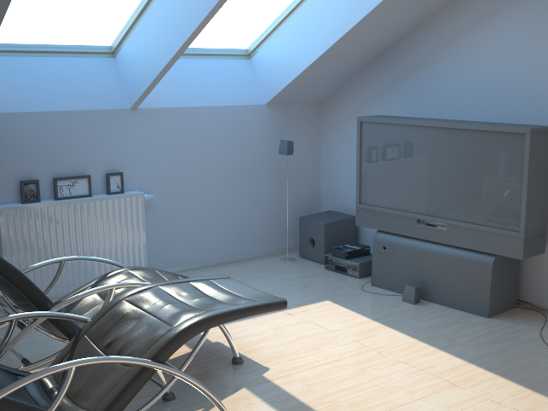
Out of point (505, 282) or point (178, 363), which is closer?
point (178, 363)

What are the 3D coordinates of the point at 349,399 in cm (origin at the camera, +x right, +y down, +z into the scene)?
(43, 111, 427)

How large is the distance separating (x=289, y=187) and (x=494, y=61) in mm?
2549

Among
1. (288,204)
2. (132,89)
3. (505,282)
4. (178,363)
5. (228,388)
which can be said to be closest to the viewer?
(228,388)

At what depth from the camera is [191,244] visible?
279 inches

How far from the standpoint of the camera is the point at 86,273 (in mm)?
6410

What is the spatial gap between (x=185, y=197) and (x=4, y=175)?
5.23 feet

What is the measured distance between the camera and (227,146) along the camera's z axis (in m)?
7.17

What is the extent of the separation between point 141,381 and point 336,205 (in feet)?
15.0

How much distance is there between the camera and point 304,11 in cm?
670

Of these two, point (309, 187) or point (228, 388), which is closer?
point (228, 388)

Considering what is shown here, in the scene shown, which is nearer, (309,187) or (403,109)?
(403,109)

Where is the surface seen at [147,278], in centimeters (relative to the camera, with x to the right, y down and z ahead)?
(-81, 47, 494)

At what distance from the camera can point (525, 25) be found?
562cm

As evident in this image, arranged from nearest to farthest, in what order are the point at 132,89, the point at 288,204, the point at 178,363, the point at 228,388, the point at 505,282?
the point at 228,388 → the point at 178,363 → the point at 505,282 → the point at 132,89 → the point at 288,204

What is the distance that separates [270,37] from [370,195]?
1.85m

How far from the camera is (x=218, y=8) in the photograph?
5329 millimetres

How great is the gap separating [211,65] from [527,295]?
11.7 ft

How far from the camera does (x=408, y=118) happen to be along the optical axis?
6269mm

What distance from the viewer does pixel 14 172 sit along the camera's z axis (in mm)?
6095

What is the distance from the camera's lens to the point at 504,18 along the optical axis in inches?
227

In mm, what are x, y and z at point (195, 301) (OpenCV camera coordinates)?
(-399, 490, 3881)

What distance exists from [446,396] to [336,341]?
108cm
